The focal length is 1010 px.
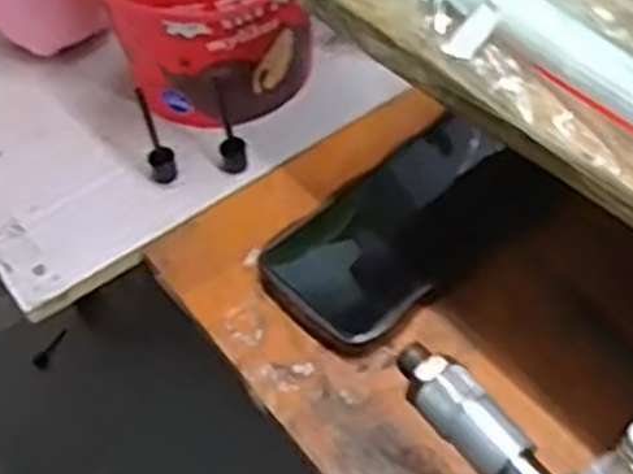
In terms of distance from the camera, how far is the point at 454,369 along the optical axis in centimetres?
37.0

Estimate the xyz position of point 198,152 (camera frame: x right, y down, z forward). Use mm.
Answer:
(-66, -47, 568)

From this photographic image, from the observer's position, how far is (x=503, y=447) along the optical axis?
35.2cm

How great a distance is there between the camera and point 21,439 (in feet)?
4.355

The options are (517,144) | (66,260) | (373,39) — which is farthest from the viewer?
(66,260)

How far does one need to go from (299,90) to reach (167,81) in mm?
80

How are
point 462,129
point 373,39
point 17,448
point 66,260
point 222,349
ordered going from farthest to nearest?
point 17,448 → point 462,129 → point 66,260 → point 222,349 → point 373,39

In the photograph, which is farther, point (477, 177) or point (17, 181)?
point (477, 177)

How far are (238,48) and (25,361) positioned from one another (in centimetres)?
94.3

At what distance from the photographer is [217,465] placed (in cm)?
124.3

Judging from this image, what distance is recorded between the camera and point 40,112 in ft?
1.988

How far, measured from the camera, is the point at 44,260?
528mm

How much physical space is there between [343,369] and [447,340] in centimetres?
4.9

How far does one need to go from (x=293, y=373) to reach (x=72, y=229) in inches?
6.21

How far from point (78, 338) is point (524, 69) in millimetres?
1076

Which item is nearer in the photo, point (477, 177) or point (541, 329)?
point (541, 329)

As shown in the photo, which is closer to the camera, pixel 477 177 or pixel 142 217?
pixel 142 217

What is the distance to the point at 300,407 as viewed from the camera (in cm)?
45.6

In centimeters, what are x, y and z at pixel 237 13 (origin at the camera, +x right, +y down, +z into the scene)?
(-4.0, -11.4, 51.4)

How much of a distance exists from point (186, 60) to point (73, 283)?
5.13 inches

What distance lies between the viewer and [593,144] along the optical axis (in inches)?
13.79

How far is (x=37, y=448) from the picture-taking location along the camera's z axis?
1313 millimetres

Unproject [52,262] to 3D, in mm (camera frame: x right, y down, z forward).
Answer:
(-135, 13, 527)
